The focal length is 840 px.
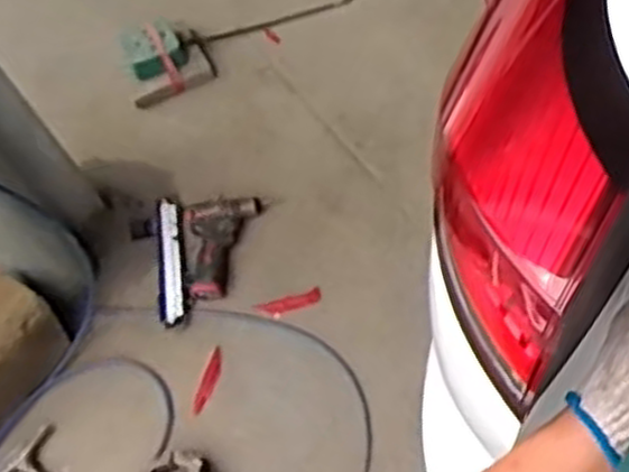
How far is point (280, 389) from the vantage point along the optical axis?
1.60m

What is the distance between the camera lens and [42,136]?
63.37 inches

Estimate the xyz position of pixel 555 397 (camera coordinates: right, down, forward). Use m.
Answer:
(0.123, 0.083, 0.419)

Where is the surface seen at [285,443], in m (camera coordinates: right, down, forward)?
(-0.030, 0.355, 1.561)

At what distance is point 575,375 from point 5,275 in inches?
52.85

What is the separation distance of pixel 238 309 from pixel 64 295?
32.9 centimetres

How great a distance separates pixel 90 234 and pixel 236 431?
505 millimetres

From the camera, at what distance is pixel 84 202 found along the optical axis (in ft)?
5.82

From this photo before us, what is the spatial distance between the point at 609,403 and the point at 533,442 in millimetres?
44

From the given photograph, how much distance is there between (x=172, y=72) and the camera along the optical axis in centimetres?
195.8

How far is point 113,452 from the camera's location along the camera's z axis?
5.182 feet

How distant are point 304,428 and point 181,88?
32.50 inches

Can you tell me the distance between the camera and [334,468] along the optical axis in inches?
60.86

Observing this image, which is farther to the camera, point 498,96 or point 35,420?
point 35,420

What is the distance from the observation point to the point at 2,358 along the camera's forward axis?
1.59 meters

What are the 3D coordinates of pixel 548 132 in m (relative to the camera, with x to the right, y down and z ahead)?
(0.112, -0.049, 0.387)

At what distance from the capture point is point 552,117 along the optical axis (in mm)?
388

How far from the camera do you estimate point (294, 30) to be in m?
1.97

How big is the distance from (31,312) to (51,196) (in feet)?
0.76
